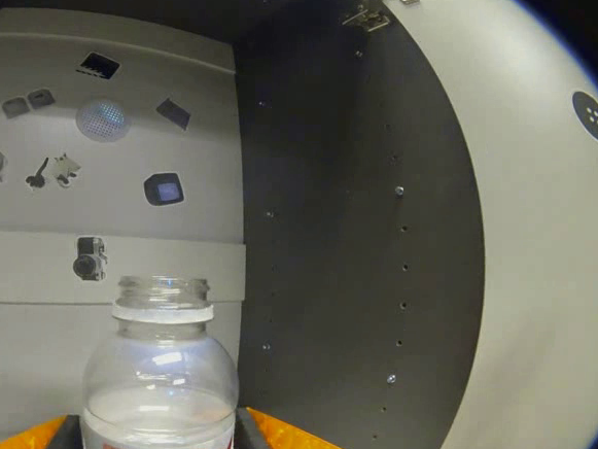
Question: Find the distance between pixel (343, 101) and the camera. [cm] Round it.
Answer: Approximately 30 cm

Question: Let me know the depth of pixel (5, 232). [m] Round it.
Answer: Approximately 0.21 m

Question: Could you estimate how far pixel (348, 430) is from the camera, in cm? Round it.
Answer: Approximately 23 cm

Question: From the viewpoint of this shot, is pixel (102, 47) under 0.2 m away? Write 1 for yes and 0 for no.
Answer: 0

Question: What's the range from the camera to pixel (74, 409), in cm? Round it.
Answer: Approximately 22 cm

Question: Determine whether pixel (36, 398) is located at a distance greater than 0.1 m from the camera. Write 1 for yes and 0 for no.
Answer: 1

